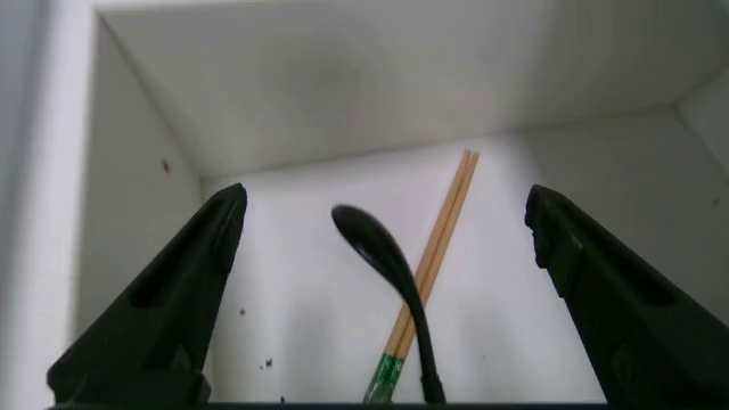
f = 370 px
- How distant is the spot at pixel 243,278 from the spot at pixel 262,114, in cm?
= 10
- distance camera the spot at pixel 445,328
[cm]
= 23
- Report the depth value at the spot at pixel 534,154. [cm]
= 29
